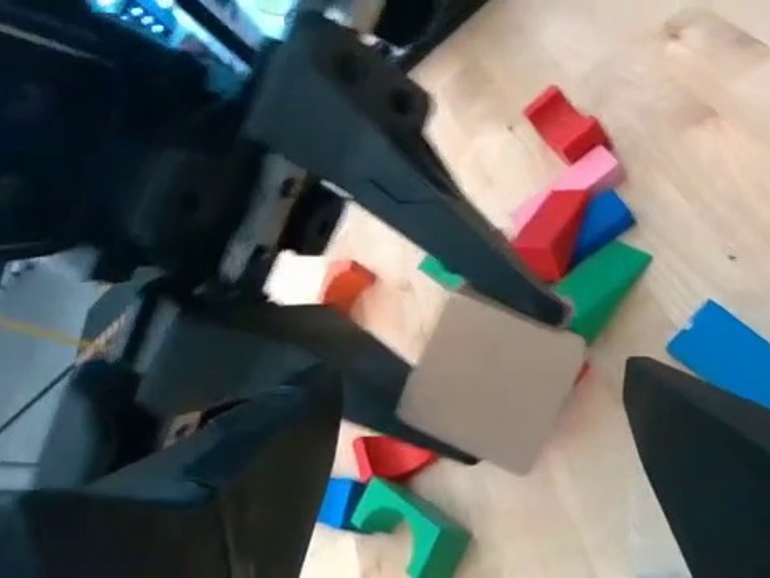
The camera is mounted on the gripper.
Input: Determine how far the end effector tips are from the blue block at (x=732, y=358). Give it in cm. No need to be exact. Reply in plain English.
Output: About 18 cm from the blue block at (x=732, y=358).
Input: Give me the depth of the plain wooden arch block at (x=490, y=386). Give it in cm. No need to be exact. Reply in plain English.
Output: 10 cm.
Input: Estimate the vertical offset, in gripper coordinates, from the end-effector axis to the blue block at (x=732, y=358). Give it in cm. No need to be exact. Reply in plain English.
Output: It's 5 cm down.
